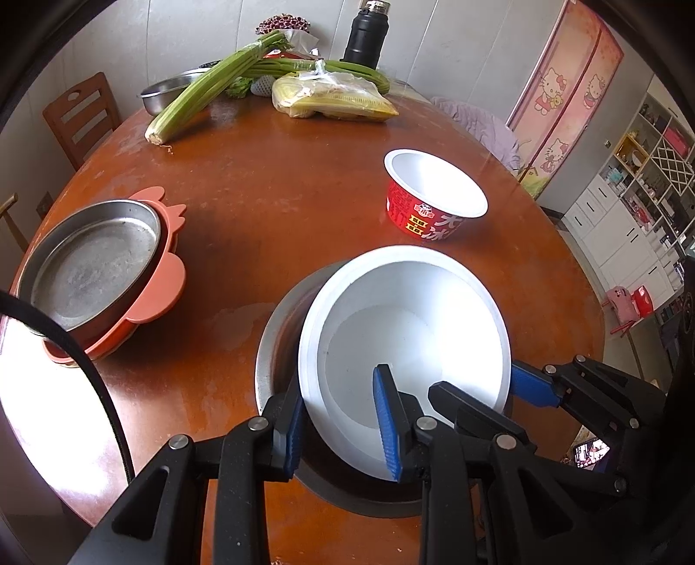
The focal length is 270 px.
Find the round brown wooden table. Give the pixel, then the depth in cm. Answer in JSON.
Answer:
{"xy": [268, 181], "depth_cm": 25.3}

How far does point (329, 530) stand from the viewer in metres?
0.113

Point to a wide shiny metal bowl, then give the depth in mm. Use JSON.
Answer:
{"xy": [277, 343], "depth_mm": 122}

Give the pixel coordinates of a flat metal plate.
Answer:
[91, 265]

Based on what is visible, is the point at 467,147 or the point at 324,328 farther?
the point at 467,147

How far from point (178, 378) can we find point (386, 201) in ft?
0.792

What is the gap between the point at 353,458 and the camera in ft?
0.308

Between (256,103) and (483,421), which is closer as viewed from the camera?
(483,421)

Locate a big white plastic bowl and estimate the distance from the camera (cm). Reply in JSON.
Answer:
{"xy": [404, 348], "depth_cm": 15.6}

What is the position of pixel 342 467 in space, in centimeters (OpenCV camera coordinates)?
(-0.1, 7.1, 10.0)

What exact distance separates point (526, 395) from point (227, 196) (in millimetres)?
289

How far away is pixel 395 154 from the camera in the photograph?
23.0 centimetres

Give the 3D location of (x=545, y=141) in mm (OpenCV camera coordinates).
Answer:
(1472, -1194, 1253)

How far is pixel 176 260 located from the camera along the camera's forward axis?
12.7 centimetres

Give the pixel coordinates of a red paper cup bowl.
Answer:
(435, 203)

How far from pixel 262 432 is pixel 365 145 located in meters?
0.382

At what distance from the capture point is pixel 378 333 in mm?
154

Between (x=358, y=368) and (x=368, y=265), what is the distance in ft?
0.196

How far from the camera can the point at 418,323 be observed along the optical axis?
6.28 inches

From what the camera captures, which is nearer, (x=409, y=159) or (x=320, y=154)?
(x=409, y=159)

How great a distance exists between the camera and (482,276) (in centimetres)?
24.3

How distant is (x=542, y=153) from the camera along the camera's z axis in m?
1.357
